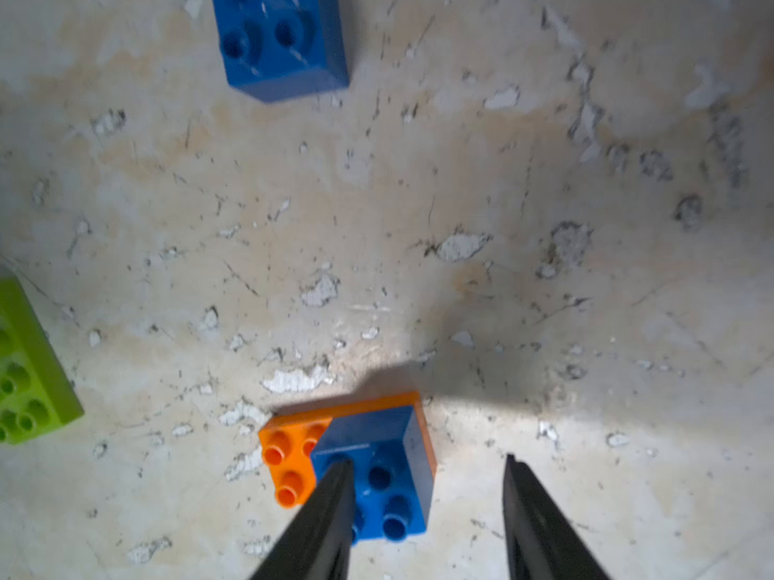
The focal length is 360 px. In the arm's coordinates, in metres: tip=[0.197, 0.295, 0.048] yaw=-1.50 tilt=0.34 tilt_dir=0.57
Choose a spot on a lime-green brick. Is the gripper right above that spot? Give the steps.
Lime-green brick: pixel (43, 408)
Where the gripper would land: (429, 429)
Gap right in the picture: about -0.166 m
Gap up in the picture: about -0.010 m, after correcting for the viewing angle (in raw pixels, the point is above the landing spot)
Picture right, in the arm's axes = (cos(yaw), sin(yaw)) = (cos(-1.50), sin(-1.50)) = (0.071, -0.997)
Picture up, in the arm's axes = (-sin(yaw), cos(yaw)) = (0.997, 0.071)
Move = gap right * picture right + gap up * picture up = -0.166 * (0.071, -0.997) + (-0.010) * (0.997, 0.071) = (-0.022, 0.165) m
Goal = tip + move = (0.197, 0.295) + (-0.022, 0.165) = (0.175, 0.460) m
Length of the move = sqrt((-0.022)^2 + 0.165^2) = 0.166 m
Lined up (within 0.02 m)? 0.166 >= 0.02, so no
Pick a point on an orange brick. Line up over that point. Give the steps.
Orange brick: pixel (290, 434)
Where the gripper would land: (429, 429)
Gap right in the picture: about -0.053 m
Gap up in the picture: about -0.009 m
Picture right, in the arm's axes = (cos(yaw), sin(yaw)) = (cos(-1.50), sin(-1.50)) = (0.071, -0.997)
Picture up, in the arm's axes = (-sin(yaw), cos(yaw)) = (0.997, 0.071)
Move = gap right * picture right + gap up * picture up = -0.053 * (0.071, -0.997) + (-0.009) * (0.997, 0.071) = (-0.013, 0.052) m
Goal = tip + move = (0.197, 0.295) + (-0.013, 0.052) = (0.184, 0.347) m
Length of the move = sqrt((-0.013)^2 + 0.052^2) = 0.054 m
Lined up already (within 0.02 m)? 0.054 >= 0.02, so no
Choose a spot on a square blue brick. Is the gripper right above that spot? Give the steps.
Square blue brick: pixel (276, 9)
Where the gripper would land: (429, 429)
Gap right in the picture: about -0.044 m
Gap up in the picture: about 0.118 m
Picture right, in the arm's axes = (cos(yaw), sin(yaw)) = (cos(-1.50), sin(-1.50)) = (0.071, -0.997)
Picture up, in the arm's axes = (-sin(yaw), cos(yaw)) = (0.997, 0.071)
Move = gap right * picture right + gap up * picture up = -0.044 * (0.071, -0.997) + 0.118 * (0.997, 0.071) = (0.115, 0.052) m
Goal = tip + move = (0.197, 0.295) + (0.115, 0.052) = (0.312, 0.347) m
Length of the move = sqrt(0.115^2 + 0.052^2) = 0.126 m
Lined up (within 0.02 m)? 0.126 >= 0.02, so no
